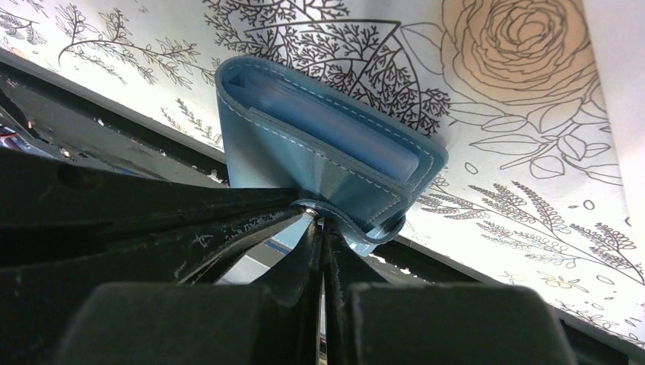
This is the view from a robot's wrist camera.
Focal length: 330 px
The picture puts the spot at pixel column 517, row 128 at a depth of 87 mm.
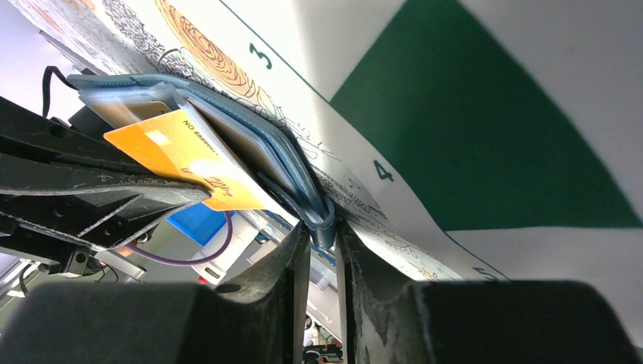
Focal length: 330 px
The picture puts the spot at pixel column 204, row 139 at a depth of 142 mm.
